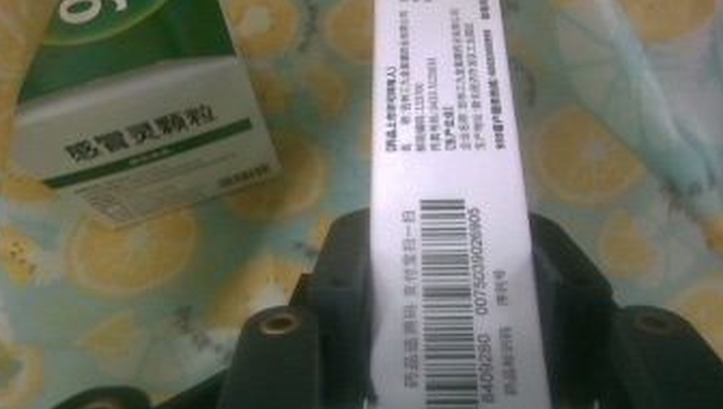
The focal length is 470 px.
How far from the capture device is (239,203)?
20.6cm

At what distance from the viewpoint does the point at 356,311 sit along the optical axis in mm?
65

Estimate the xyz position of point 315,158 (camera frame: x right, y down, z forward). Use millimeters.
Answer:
(-20, -21, 214)

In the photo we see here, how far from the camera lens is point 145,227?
7.90 inches

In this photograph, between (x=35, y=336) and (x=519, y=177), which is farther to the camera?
(x=35, y=336)

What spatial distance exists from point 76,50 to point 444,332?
5.06 inches

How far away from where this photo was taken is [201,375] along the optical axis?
17.5 centimetres

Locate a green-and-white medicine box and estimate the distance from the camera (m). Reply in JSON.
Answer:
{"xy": [134, 91], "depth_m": 0.144}

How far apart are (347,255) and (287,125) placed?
0.512 ft

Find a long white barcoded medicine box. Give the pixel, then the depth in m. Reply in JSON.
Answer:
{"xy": [452, 177], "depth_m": 0.078}

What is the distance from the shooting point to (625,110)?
0.223 metres

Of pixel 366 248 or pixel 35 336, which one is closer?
pixel 366 248

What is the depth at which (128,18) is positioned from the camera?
136mm

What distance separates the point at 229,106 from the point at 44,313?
0.110 meters

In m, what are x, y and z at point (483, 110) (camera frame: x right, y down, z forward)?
(0.022, -0.017, 0.083)

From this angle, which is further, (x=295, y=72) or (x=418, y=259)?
(x=295, y=72)

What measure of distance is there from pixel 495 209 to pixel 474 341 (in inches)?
0.84

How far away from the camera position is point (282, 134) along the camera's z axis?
22.0 centimetres

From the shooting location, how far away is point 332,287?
0.217ft
